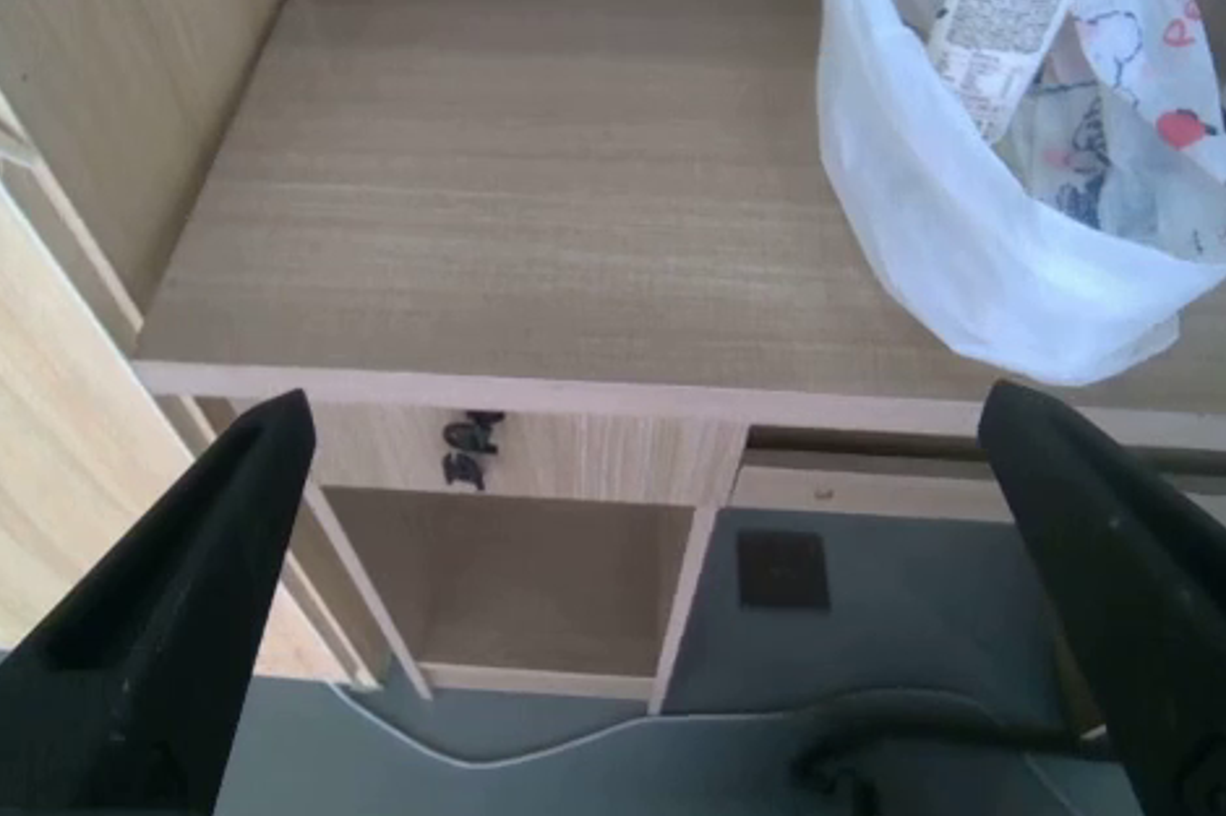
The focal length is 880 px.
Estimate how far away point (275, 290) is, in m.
0.446
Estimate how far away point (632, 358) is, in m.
0.419
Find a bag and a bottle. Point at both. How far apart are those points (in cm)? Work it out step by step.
Bag: pixel (1047, 241), depth ~ 33.5 cm
Bottle: pixel (1000, 16), depth ~ 42.0 cm
Offset across the image ~ 13.4 cm
Depth offset = 42.0 - 33.5 = 8.5 cm
Total distance = sqrt(offset across the image**2 + depth offset**2) = sqrt(13.4**2 + 8.5**2) = 15.9 cm
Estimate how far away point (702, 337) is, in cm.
42.6
